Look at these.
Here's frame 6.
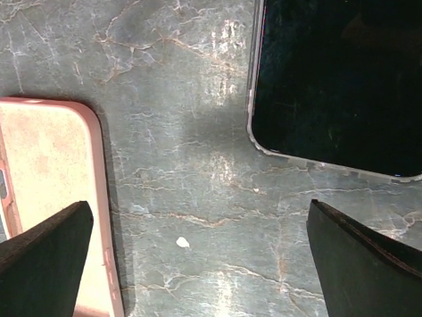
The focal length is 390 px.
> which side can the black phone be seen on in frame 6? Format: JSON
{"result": "right"}
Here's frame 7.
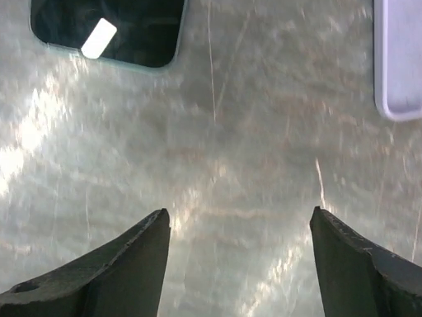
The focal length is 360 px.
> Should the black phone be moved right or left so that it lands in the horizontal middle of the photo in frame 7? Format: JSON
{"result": "right"}
